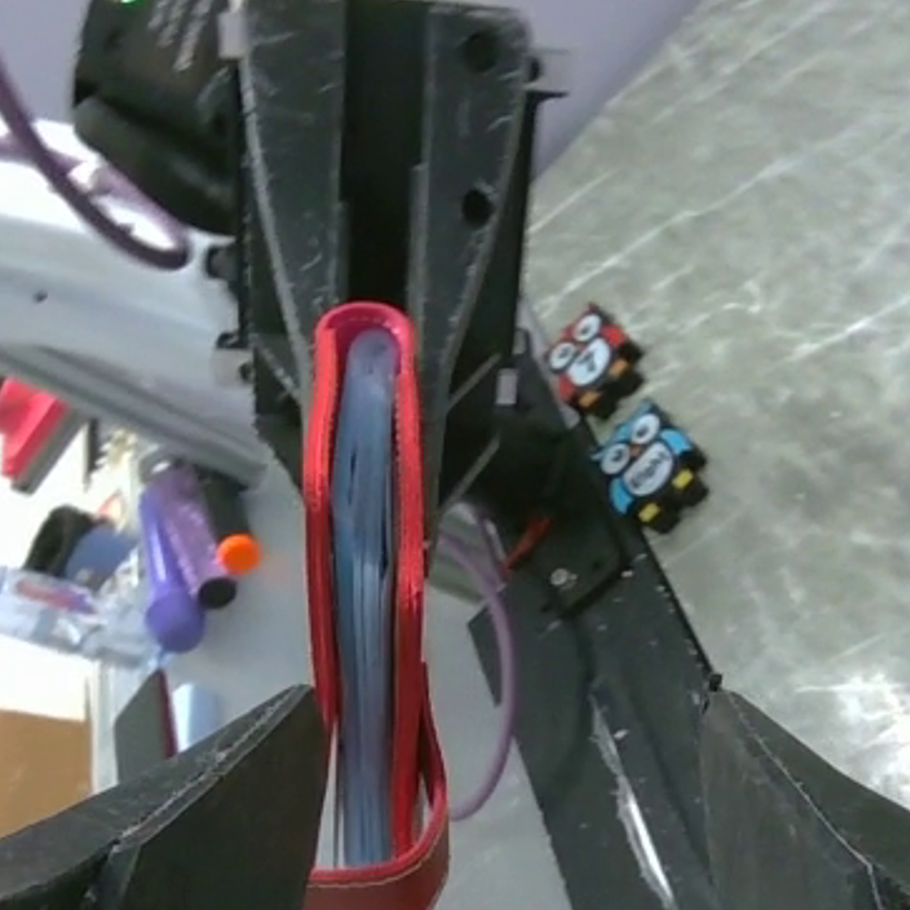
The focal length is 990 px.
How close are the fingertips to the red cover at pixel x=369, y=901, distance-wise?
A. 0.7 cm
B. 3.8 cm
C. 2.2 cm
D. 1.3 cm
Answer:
B
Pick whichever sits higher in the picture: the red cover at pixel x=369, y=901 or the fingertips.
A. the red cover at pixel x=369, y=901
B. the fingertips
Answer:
B
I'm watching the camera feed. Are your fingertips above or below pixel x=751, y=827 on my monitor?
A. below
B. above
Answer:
B
